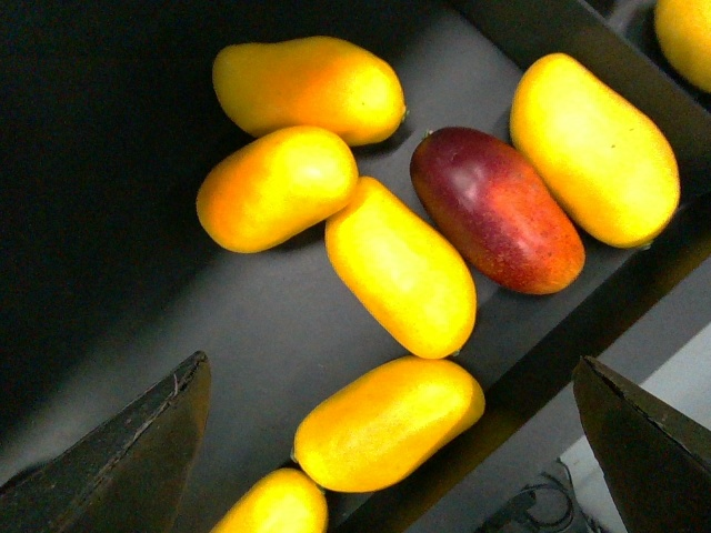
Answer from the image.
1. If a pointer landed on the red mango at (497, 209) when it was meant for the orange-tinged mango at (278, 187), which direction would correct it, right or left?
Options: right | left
left
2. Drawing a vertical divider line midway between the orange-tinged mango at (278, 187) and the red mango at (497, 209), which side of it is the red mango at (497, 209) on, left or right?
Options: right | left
right
